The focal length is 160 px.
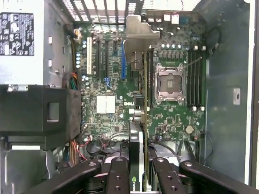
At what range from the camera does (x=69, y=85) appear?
32.0 centimetres

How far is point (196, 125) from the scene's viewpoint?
40.4cm

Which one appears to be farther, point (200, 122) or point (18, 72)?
point (200, 122)

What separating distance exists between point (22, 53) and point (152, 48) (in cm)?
26.3

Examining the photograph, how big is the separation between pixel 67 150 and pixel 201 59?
0.380 meters

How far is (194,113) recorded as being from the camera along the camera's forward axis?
0.402 metres

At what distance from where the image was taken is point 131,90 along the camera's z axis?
0.393 metres

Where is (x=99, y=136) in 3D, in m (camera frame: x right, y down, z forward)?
(-0.074, 0.093, 0.391)

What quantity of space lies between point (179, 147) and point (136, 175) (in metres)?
0.320

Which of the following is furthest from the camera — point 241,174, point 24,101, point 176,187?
point 241,174

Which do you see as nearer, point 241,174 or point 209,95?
point 241,174

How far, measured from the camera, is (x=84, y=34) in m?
0.383

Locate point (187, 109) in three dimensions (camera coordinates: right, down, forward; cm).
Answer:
(14.6, 2.7, 40.1)

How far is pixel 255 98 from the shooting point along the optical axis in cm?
25.2

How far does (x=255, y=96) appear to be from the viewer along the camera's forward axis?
0.252 metres

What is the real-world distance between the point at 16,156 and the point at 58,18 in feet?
0.856

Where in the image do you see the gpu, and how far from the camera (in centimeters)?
(136, 139), 13.2 centimeters

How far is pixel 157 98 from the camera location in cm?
39.3
